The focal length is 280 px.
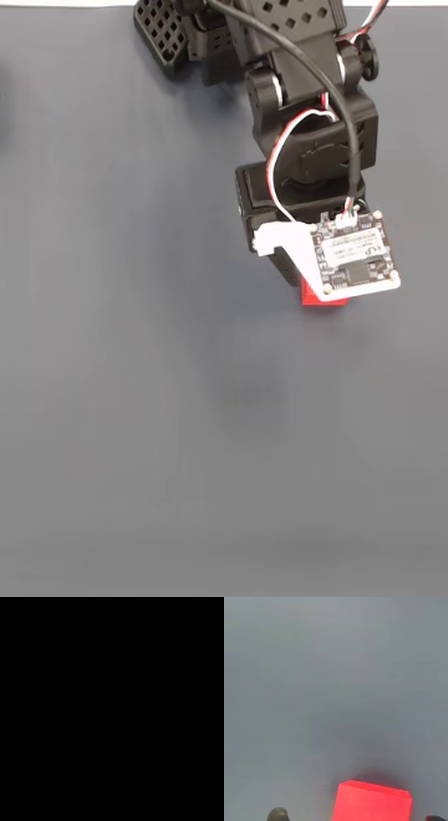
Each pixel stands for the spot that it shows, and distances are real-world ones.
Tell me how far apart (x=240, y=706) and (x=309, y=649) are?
52 mm

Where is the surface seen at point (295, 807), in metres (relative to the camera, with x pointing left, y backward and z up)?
(0.022, -0.161, -0.056)

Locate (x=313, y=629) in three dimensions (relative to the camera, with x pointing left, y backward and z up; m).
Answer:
(0.012, -0.180, 0.046)

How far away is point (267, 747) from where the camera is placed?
17.1 cm

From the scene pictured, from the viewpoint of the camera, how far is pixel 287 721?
17.3cm

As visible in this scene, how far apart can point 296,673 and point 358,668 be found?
3.7 centimetres

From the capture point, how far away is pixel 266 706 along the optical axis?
0.176 meters

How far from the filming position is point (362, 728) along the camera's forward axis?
16.6 cm

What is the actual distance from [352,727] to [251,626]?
86 mm

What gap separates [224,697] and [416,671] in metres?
0.114

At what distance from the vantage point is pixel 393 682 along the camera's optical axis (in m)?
0.169

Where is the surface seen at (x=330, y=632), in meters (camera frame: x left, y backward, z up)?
(0.002, -0.179, 0.045)

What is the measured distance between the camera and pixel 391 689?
0.551 ft

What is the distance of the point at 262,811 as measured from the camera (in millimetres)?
163

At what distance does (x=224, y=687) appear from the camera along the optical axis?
0.181 metres

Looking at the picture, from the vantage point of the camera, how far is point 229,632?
0.613 ft
